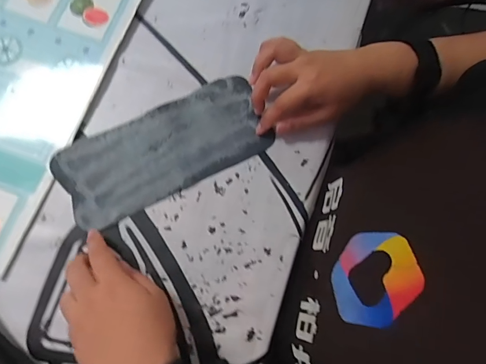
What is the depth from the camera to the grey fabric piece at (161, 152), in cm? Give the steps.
Edge pixels: (54, 178), (249, 84)
True size across the line of sight ≈ 23.7 cm
Size in the image = sqrt((249 - 54)^2 + (178 - 84)^2) = 216 px
Focal length ≈ 350 px
Distance from the camera = focal length * true size / size in the image = 350 * 23.7 / 216 = 38.4 cm
